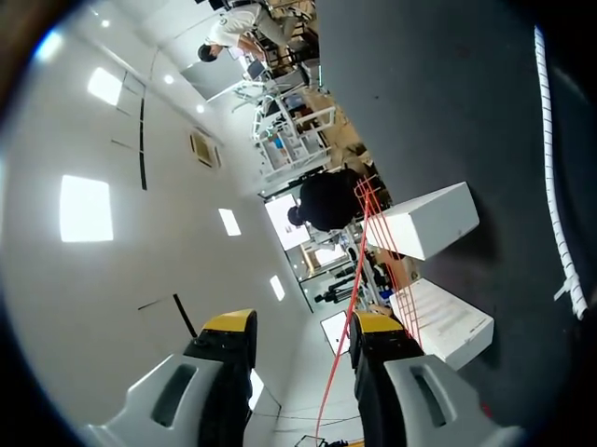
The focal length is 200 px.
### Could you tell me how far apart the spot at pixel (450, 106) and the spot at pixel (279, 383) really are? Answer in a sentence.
I'd say 3.87 metres.

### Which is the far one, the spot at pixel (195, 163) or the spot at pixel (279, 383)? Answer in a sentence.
My answer is the spot at pixel (195, 163).

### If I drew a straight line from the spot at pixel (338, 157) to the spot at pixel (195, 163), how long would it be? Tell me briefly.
Somewhere around 3.01 metres.

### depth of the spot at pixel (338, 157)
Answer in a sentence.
I'd estimate 4.17 metres.

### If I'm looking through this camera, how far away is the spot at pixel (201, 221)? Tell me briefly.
Depth: 2.80 metres.

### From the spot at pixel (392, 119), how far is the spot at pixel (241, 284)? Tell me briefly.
Somewhere around 3.43 metres.

